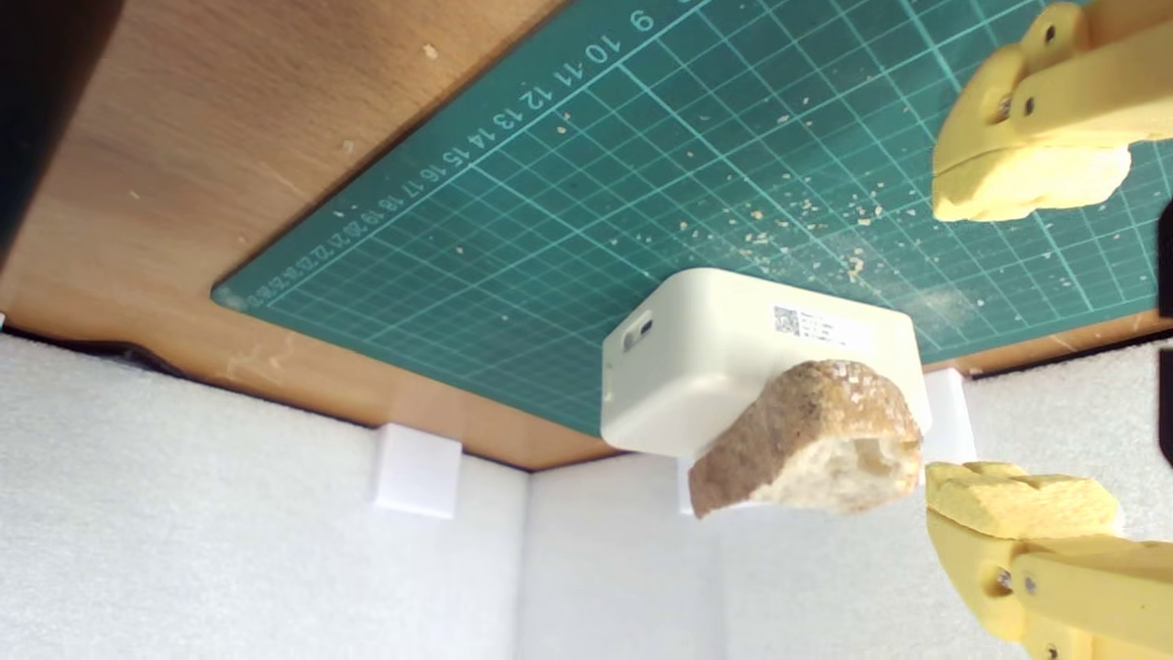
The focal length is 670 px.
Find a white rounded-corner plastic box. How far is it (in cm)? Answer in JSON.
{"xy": [722, 328], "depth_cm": 30.9}
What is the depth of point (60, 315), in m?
0.40
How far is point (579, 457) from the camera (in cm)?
61.9
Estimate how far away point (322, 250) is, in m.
0.32
